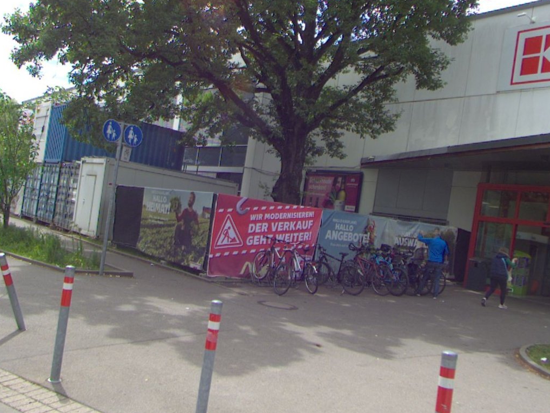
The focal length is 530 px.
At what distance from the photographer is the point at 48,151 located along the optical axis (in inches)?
942

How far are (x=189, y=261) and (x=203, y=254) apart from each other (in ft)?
1.81

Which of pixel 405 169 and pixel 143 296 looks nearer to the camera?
pixel 143 296

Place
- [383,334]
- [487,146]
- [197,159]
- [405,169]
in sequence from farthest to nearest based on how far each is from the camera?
[197,159], [405,169], [487,146], [383,334]

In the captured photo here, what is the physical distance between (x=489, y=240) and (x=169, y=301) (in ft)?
52.1

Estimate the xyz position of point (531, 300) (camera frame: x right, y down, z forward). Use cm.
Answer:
(821, 292, 1787)

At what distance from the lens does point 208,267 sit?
1264 cm

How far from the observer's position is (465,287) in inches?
754

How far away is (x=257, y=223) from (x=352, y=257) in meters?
3.72

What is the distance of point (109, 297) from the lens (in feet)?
26.7

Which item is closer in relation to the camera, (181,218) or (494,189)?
(181,218)

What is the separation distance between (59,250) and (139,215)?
13.8ft

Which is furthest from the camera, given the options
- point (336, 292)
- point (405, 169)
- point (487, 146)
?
point (405, 169)

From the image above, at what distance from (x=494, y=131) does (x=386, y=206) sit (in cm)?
546

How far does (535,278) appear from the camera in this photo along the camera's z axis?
837 inches

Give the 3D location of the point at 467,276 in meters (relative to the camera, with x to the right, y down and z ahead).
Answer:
(6.69, 2.37, 19.29)

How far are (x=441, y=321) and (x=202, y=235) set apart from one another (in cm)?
567

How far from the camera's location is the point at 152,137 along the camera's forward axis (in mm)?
25171

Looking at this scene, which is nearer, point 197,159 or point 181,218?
point 181,218

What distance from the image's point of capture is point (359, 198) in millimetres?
25649

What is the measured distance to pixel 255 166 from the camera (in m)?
27.4

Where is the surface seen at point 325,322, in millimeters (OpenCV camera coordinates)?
(829, 1880, 9054)

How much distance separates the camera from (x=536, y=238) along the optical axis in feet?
66.9
